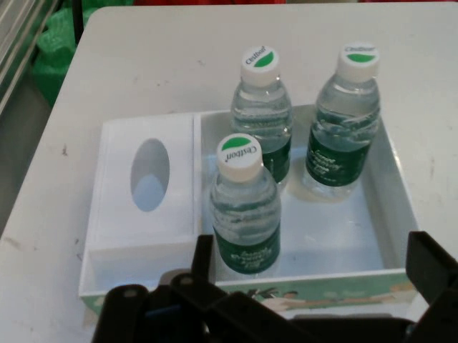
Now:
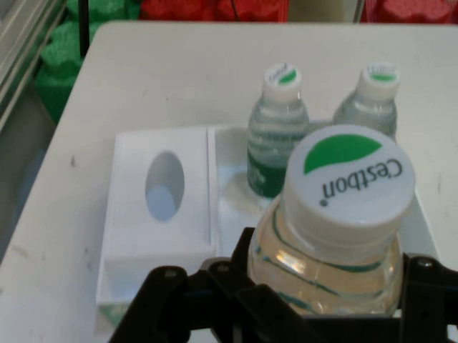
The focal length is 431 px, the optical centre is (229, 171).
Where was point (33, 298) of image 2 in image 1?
[25, 287]
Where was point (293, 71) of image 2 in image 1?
[271, 53]
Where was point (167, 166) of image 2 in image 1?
[155, 154]
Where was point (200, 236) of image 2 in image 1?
[183, 225]
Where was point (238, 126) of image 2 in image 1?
[224, 111]
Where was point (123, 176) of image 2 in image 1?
[108, 165]
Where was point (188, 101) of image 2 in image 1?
[180, 86]
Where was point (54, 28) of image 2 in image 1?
[50, 15]
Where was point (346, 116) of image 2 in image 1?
[327, 99]
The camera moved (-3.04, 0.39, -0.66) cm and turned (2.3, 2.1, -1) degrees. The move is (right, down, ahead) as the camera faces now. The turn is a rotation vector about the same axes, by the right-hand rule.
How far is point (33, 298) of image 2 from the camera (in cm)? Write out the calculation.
Match in image 1: (25, 287)
Lens distortion: small
With the camera's turn undone = (25, 287) rotated by (-2.3, -2.1, 1) degrees = (1, 304)
Disparity in x = 1 - 33 = -32 px
Pixels from centre = 1 - 229 = -228 px
Depth = (focal length * move right - pixels from centre * move ahead) / disparity = (431 * (-3.04) - (-228) * (-0.66)) / (-32) = (-1310.24 - 150.48) / (-32) = -1460.72 / (-32) = 45.6 cm
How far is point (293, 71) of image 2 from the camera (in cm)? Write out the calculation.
Match in image 1: (271, 53)
Lens distortion: small
With the camera's turn undone = (271, 53) rotated by (-2.3, -2.1, 1) degrees = (257, 72)
Disparity in x = 257 - 293 = -36 px
Pixels from centre = 257 - 229 = 28 px
Depth = (focal length * move right - pixels from centre * move ahead) / disparity = (431 * (-3.04) - 28 * (-0.66)) / (-36) = (-1310.24 - (-18.48)) / (-36) = -1291.76 / (-36) = 35.9 cm
